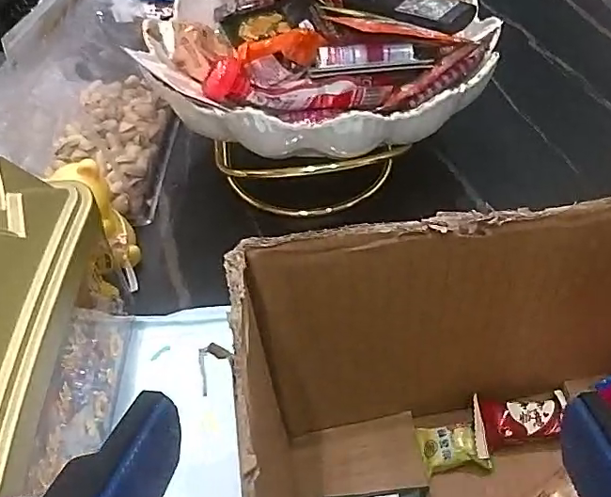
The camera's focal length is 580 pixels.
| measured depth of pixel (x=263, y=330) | 235 mm |
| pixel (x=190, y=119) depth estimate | 378 mm |
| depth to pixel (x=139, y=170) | 462 mm |
